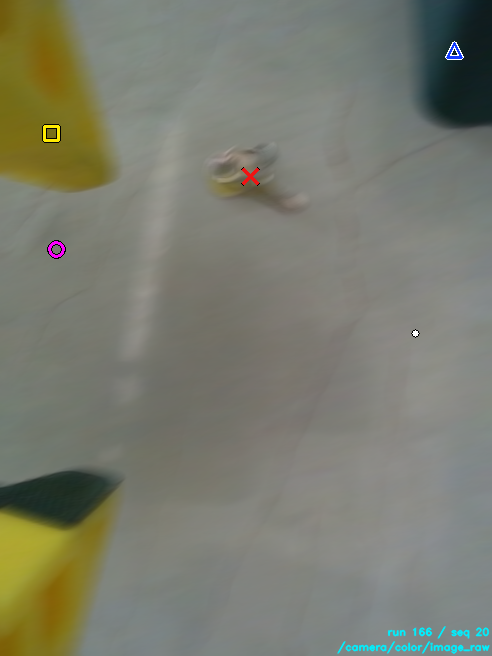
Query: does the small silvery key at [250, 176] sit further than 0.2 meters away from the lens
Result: no
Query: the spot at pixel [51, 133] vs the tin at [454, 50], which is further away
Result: the tin at [454, 50]
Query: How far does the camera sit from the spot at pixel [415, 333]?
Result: ~0.11 meters
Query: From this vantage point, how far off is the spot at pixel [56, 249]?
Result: ~0.14 meters
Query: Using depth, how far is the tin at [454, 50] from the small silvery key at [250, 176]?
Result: ~0.06 meters
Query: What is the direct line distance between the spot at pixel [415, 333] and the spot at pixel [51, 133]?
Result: ~0.10 meters
